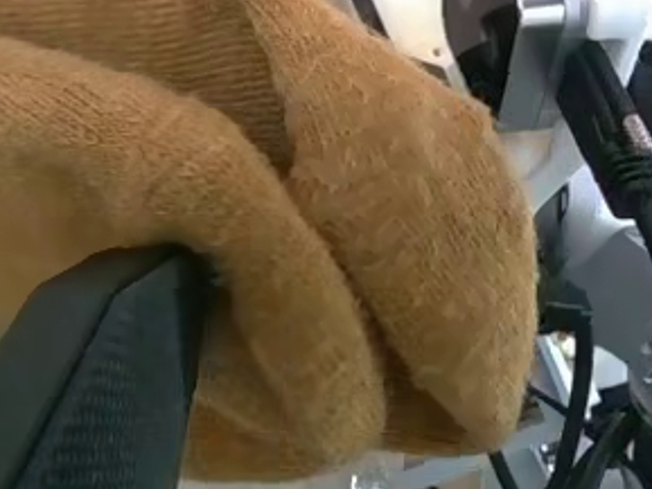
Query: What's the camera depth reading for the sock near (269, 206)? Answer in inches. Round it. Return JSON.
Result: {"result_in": 4}
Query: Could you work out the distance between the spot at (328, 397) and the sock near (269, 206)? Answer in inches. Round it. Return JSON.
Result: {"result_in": 1}
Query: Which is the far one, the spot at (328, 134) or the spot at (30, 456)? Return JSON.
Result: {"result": "spot at (328, 134)"}
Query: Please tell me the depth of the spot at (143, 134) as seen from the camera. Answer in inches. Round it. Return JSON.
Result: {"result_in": 4}
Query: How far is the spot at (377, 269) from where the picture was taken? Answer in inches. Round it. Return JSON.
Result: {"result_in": 4}
